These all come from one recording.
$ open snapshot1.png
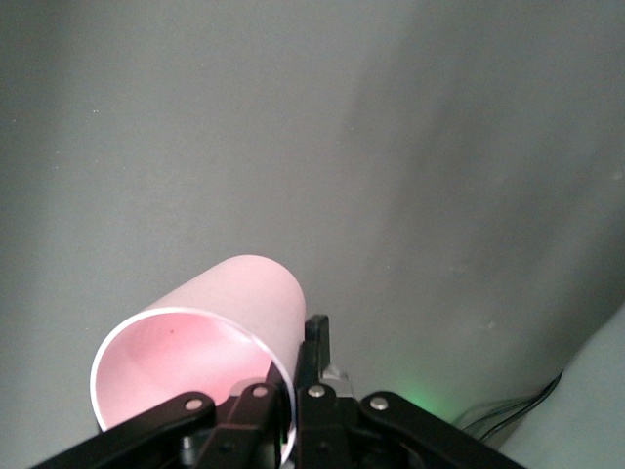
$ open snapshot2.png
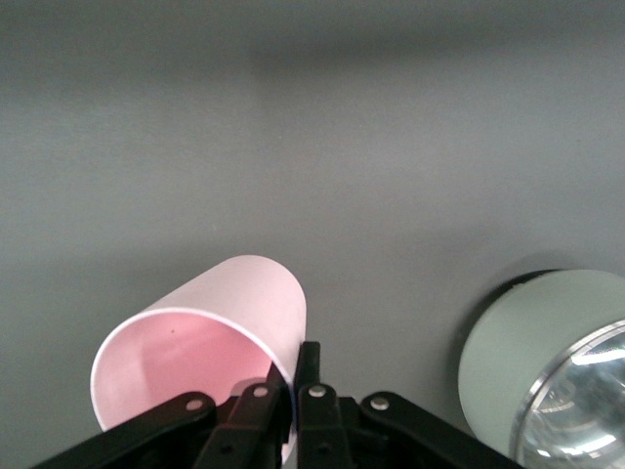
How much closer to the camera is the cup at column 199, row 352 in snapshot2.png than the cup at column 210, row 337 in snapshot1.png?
42mm
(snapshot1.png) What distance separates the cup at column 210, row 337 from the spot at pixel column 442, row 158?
456mm
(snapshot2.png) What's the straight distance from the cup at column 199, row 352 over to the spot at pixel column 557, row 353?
296mm
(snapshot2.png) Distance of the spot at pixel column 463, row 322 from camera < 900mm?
Yep
